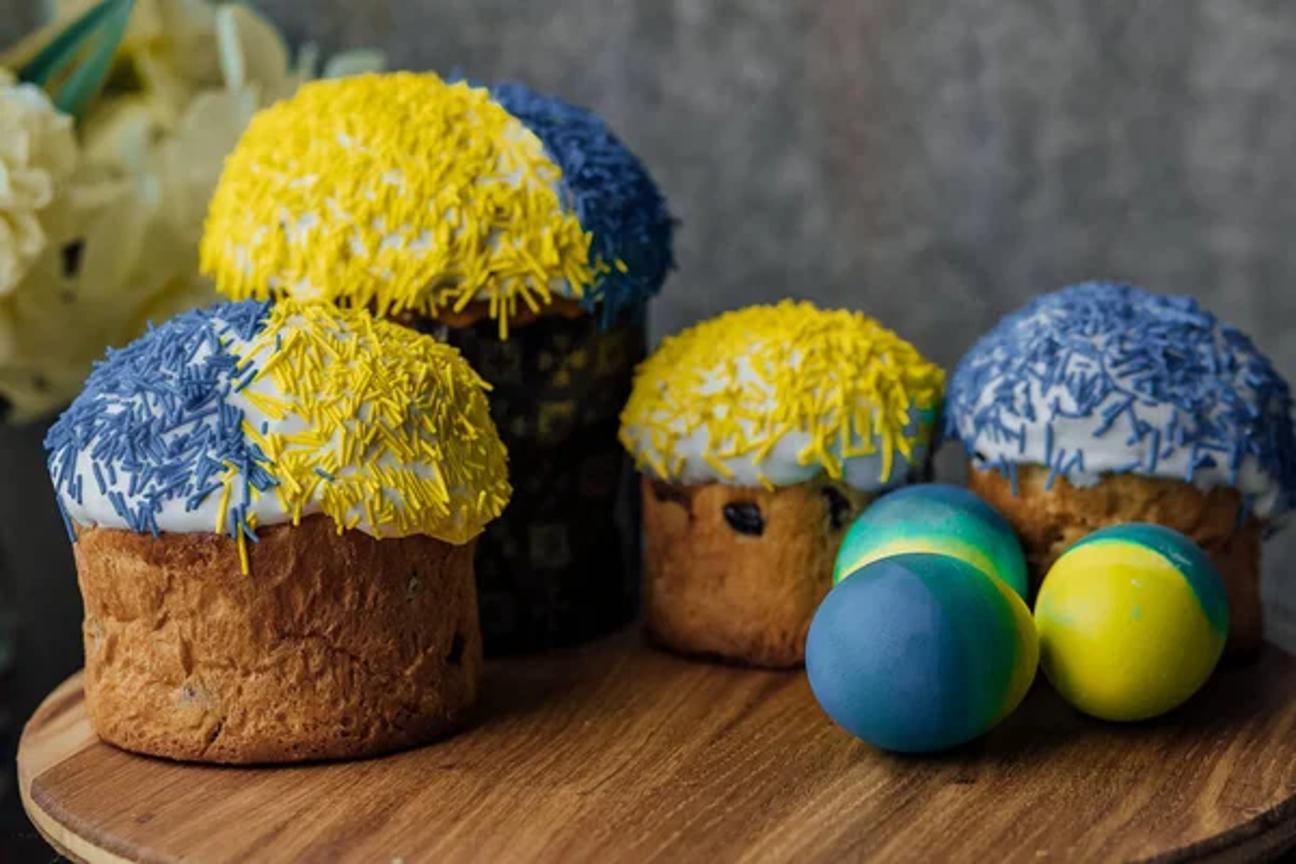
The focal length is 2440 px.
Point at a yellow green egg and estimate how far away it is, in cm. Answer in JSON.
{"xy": [1130, 623], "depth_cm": 55.2}
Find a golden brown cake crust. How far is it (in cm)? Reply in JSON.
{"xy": [275, 642], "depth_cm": 54.9}
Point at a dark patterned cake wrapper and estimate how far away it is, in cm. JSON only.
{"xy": [558, 480], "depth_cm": 63.7}
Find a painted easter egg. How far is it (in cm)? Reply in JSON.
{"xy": [921, 653], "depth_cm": 53.2}
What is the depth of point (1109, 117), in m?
0.697
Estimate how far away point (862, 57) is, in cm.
71.3
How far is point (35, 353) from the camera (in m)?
0.678
